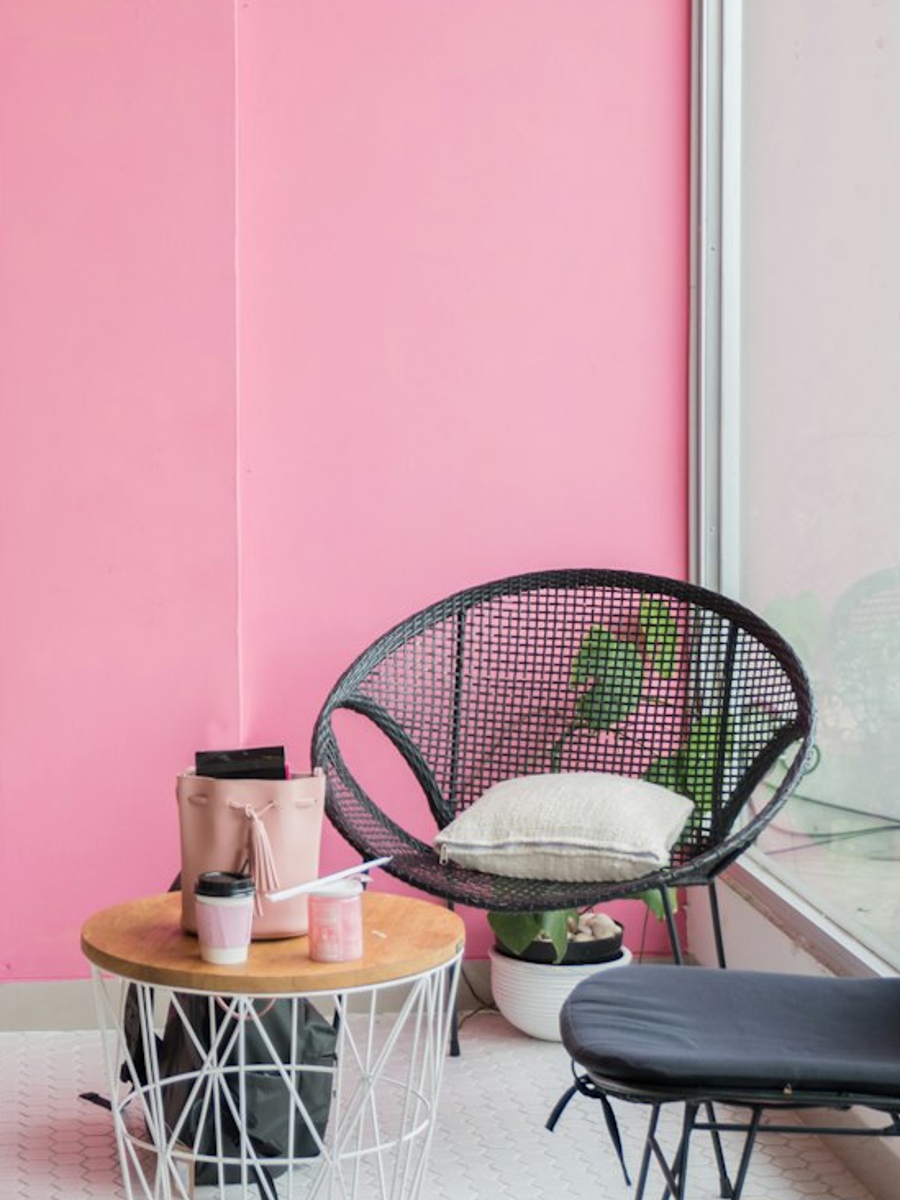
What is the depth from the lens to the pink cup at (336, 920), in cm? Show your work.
Edge pixels: (336, 890), (336, 964)
True size parallel to the image plane ≈ 8.8 cm
Size in pixels = 964 − 890 = 74 px
Focal length ≈ 1990 px
Depth = focal length × true size / size in pixels = 1990 × 8.8 / 74 = 236.6 cm
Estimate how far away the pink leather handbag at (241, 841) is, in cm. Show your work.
Edge pixels: (254, 778), (255, 942)
True size parallel to the image plane ≈ 20.3 cm
Size in pixels = √((255 − 254)² + (942 − 778)²) = 164 px
Depth = focal length × true size / size in pixels = 1990 × 20.3 / 164 = 246.3 cm
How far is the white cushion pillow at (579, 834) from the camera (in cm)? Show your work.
Edge pixels: (442, 829), (685, 829)
True size parallel to the image plane ≈ 37.0 cm
Size in pixels = 685 − 442 = 243 px
Depth = focal length × true size / size in pixels = 1990 × 37.0 / 243 = 303.0 cm
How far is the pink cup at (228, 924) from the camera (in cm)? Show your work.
Edge pixels: (224, 872), (224, 966)
True size parallel to the image plane ≈ 11.2 cm
Size in pixels = 966 − 872 = 94 px
Depth = focal length × true size / size in pixels = 1990 × 11.2 / 94 = 237.1 cm
